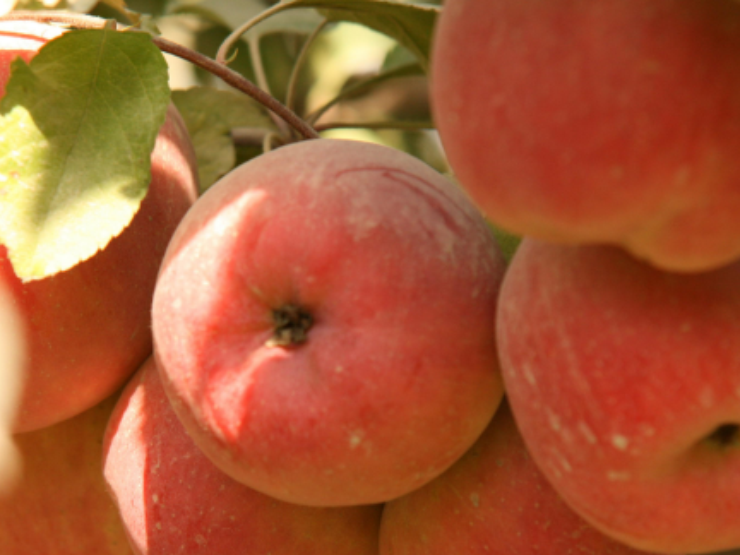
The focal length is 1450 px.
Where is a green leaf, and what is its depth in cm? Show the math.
Position in the image: (72, 148)
Opposite edges: (19, 276), (120, 33)
Apparent size = √((120 − 19)² + (276 − 33)²) = 263 px
True size ≈ 5.7 cm
Depth = focal length × true size / apparent size = 1450 × 5.7 / 263 = 31.4 cm
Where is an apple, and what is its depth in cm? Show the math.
Position in the image: (331, 322)
Opposite edges: (324, 141), (338, 504)
Apparent size = √((338 − 324)² + (504 − 141)²) = 363 px
True size ≈ 7.3 cm
Depth = focal length × true size / apparent size = 1450 × 7.3 / 363 = 29.2 cm
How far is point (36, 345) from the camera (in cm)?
33.4
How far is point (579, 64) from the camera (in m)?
0.242
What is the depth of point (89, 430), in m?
0.383
